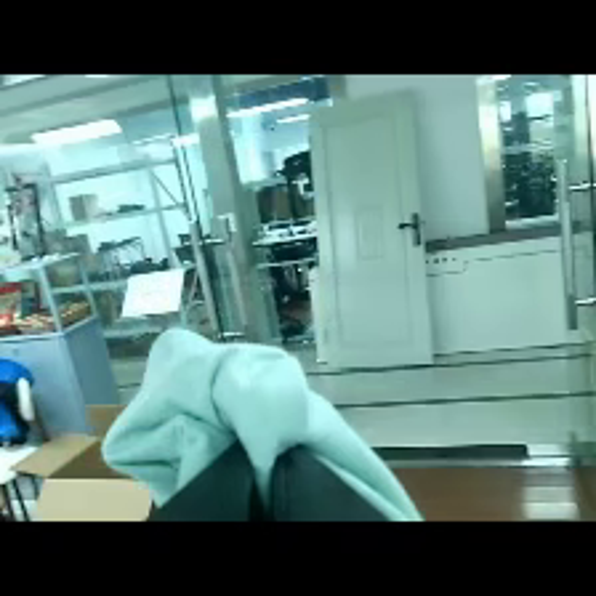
1. Camera-to-spot at pixel <395, 222> range? In metres, please.
around 3.20 meters
2. What depth does the camera see the spot at pixel <397, 190> at? In metres, please.
around 3.16 meters
3. What's the spatial distance between the spot at pixel <408, 166> and the spot at pixel <395, 270>? In metres, please.
around 0.54 meters
4. Find the depth of the spot at pixel <411, 240>. In metres, please.
around 3.20 meters
5. In this picture, how far from the camera is the spot at pixel <408, 166>? In metres, please.
around 3.12 meters
